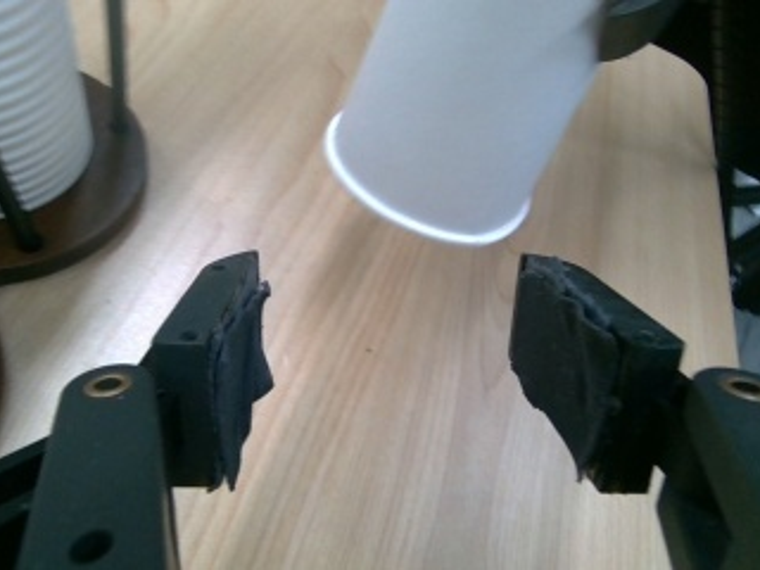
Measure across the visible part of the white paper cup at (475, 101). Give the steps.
Real size ≈ 5.9 cm
Edges: (368, 50), (559, 141)
Size in the image = √((559 − 368)² + (141 − 50)²) = 212 px
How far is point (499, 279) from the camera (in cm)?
24.2
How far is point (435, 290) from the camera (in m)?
0.229
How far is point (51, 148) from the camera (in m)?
0.174
